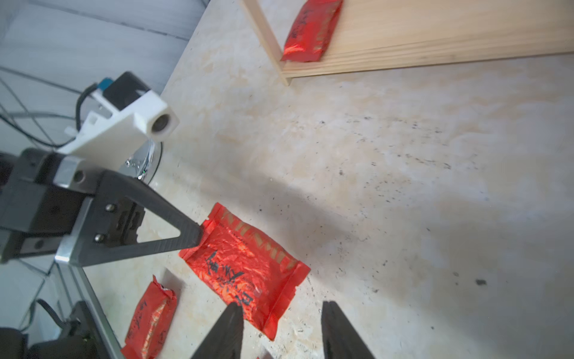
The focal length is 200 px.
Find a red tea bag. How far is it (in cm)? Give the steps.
Position in the image: (244, 268)
Endpoints: (202, 236), (289, 303)
Size in the image = √((289 − 202)² + (303 − 236)²) = 110 px
Actual size ≈ 8.1 cm
Distance from the camera = focal length × actual size / size in the image = 200 × 8.1 / 110 = 14.7 cm
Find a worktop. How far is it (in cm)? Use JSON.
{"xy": [403, 186], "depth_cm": 18.7}
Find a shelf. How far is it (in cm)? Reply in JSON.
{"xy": [435, 39], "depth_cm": 19.3}
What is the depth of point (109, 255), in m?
0.135
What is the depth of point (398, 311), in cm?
16.2
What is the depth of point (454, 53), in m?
0.182
